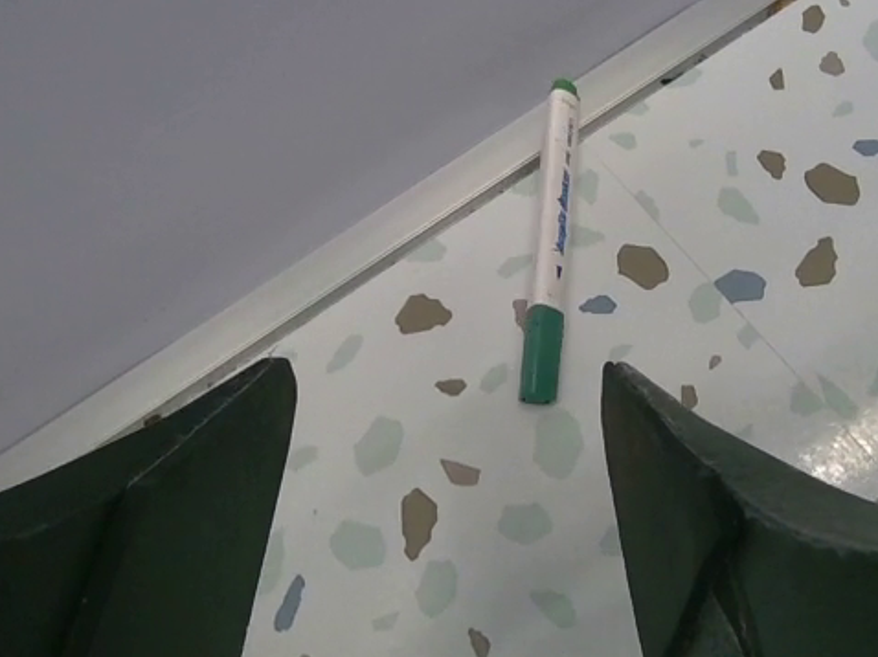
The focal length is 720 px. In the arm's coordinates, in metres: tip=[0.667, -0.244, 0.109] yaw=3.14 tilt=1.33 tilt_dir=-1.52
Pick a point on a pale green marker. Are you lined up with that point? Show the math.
Pale green marker: pixel (544, 316)
Going straight down, the gripper lands at: (517, 468)
Gap right in the image ≈ 0.012 m
Gap up in the image ≈ 0.045 m
Image right, in the arm's axes = (cos(yaw), sin(yaw)) = (cos(3.14), sin(3.14)) = (-1.000, 0.002)
Image up, in the arm's axes = (-sin(yaw), cos(yaw)) = (-0.002, -1.000)
Move = gap right × image right + gap up × image up = 0.012 × (-1.000, 0.002) + 0.045 × (-0.002, -1.000) = (-0.012, -0.045) m
Target = tip + move = (0.667, -0.244) + (-0.012, -0.045) = (0.655, -0.289) m
Distance to move = √((-0.012)² + (-0.045)²) = 0.047 m
Lined up (within 0.02 m)? 0.047 ≥ 0.02, so no
